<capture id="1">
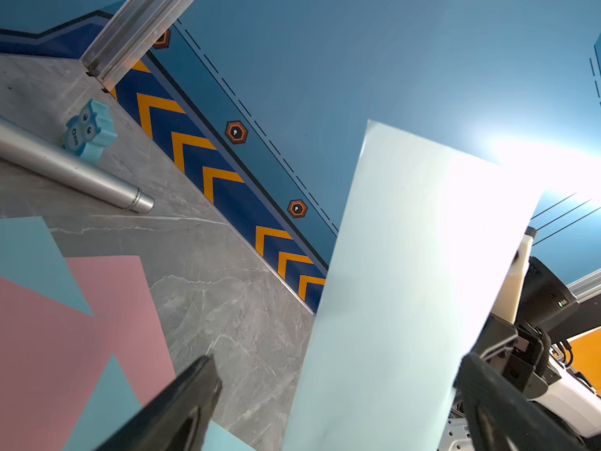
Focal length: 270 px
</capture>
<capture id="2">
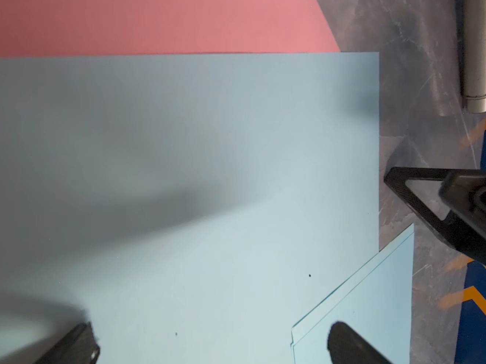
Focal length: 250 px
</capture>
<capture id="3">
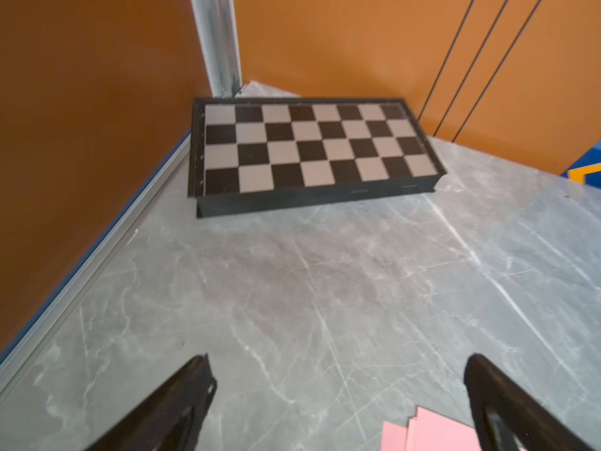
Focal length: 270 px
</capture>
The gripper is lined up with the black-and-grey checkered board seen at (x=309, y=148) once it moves 39 mm to the left and 9 mm up.
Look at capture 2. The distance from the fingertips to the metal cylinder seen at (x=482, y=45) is 410 mm.
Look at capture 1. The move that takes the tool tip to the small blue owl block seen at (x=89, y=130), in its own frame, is 295 mm to the left, 32 mm up and 262 mm forward.
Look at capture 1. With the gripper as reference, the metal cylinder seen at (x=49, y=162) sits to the left.
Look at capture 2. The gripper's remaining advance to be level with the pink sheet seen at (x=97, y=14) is 43 mm.
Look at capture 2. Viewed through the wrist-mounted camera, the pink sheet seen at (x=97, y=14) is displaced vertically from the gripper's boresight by 102 mm up.
